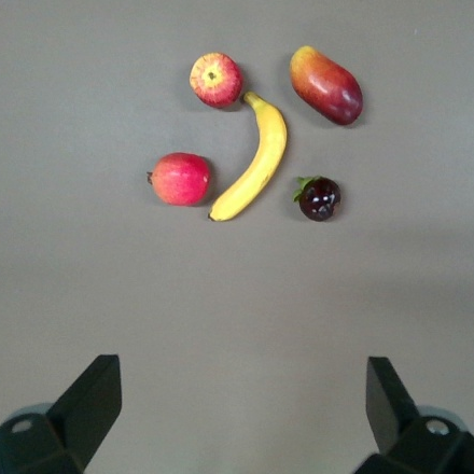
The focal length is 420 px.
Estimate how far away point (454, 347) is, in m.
0.622
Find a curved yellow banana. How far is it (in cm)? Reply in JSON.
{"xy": [250, 183], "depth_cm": 58.6}
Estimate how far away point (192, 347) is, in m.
0.660
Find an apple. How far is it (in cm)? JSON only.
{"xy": [217, 74], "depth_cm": 54.9}
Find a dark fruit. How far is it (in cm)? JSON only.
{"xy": [317, 194], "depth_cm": 56.6}
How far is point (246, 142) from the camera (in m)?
0.618
